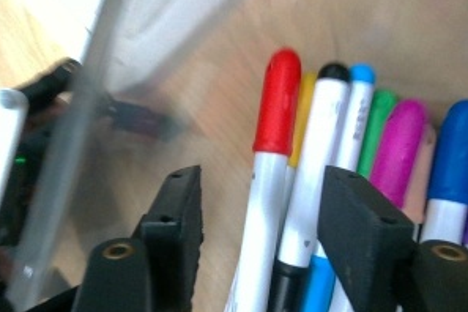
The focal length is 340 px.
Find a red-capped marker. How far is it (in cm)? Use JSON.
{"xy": [248, 301], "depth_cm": 15.4}
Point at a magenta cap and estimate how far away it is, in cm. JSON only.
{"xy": [408, 118], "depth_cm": 14.6}
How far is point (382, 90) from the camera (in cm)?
16.6
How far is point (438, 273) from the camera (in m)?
0.06
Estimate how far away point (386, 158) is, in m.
0.15
